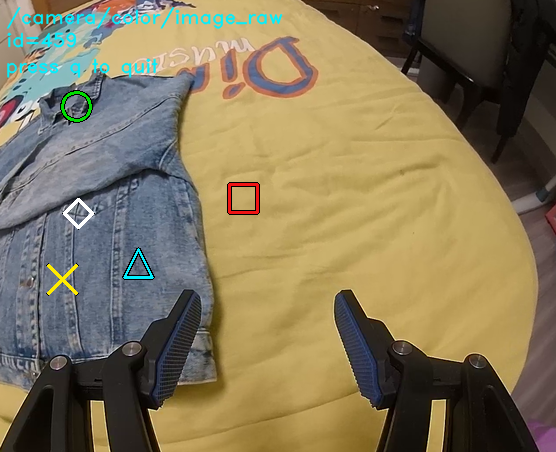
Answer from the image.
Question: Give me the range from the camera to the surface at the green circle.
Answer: 36.9 centimetres.

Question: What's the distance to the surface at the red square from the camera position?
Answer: 28.3 centimetres.

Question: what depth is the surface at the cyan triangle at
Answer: 24.1 centimetres.

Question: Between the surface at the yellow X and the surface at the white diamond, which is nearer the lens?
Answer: The surface at the yellow X.

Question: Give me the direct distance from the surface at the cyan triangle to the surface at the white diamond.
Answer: 12.2 centimetres.

